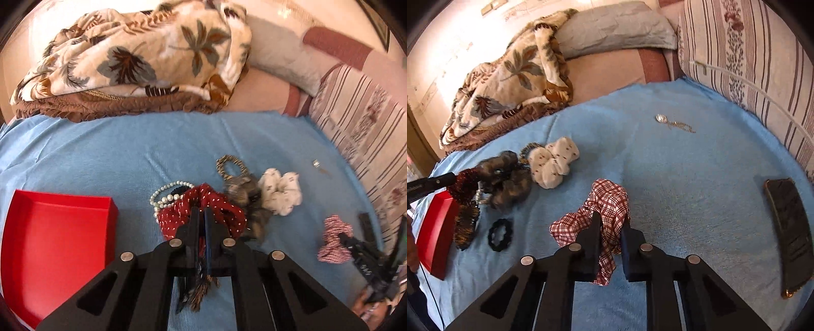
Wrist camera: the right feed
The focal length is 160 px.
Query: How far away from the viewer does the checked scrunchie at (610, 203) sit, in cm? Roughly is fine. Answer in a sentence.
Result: The checked scrunchie at (610, 203) sits 12 centimeters from the camera.
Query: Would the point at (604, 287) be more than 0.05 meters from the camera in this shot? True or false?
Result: true
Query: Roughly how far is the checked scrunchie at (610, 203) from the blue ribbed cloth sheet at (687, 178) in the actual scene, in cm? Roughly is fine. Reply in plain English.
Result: Straight-line distance, the checked scrunchie at (610, 203) to the blue ribbed cloth sheet at (687, 178): 11 centimeters.
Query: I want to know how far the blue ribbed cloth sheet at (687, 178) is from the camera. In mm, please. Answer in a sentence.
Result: The distance between the lens and the blue ribbed cloth sheet at (687, 178) is 178 millimeters.
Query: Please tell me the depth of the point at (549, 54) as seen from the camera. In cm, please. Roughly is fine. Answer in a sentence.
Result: From where the picture was taken, the point at (549, 54) is about 31 centimeters away.
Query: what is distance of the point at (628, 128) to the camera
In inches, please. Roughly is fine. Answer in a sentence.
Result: From where the picture was taken, the point at (628, 128) is about 11 inches away.
